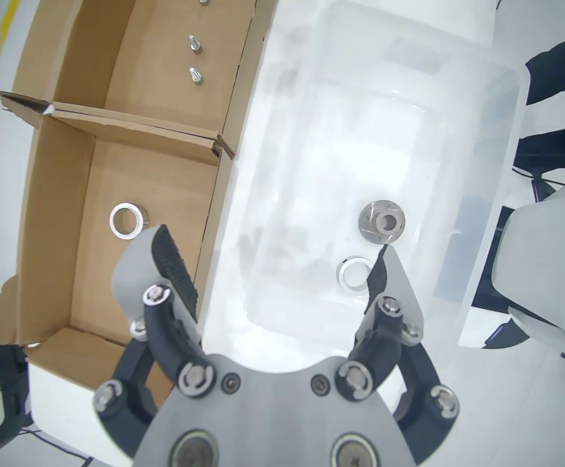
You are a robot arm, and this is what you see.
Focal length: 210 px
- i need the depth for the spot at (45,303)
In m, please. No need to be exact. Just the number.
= 0.28
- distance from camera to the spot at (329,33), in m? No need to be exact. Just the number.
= 0.26
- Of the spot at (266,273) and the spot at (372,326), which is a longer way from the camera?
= spot at (266,273)
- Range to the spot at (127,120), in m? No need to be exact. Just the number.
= 0.22
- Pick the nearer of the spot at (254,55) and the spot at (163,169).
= spot at (254,55)
